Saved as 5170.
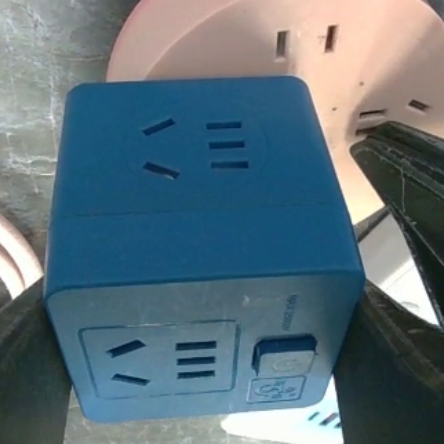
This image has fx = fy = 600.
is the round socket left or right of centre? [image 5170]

right

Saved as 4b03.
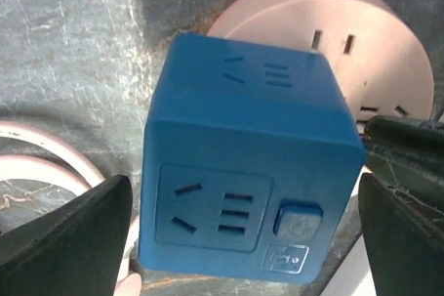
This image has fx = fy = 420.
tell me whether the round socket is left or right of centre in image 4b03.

right

